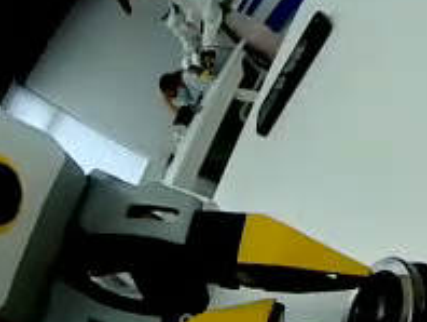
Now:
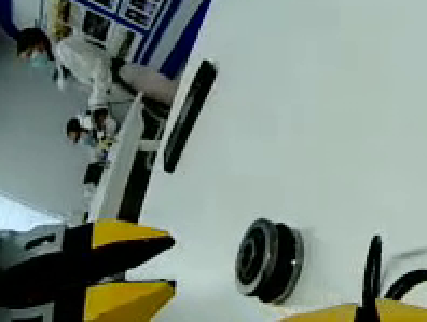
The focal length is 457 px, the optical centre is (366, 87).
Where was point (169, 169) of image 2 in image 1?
[263, 130]
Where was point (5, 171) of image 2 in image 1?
[94, 103]
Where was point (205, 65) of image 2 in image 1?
[319, 18]
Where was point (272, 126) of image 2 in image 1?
[410, 104]
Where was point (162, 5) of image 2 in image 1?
out of view
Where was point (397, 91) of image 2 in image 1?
out of view
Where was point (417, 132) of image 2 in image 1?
out of view
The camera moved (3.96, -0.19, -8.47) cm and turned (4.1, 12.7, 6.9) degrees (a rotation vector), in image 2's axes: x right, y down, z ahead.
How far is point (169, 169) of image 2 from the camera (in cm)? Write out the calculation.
Same point in image 1: (263, 130)
Lens distortion: too large to triangulate
Depth by eye ≈ 56.8 cm
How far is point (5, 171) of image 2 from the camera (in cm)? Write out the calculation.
Same point in image 1: (94, 103)
Lens distortion: too large to triangulate
Depth by eye ≈ 313.5 cm
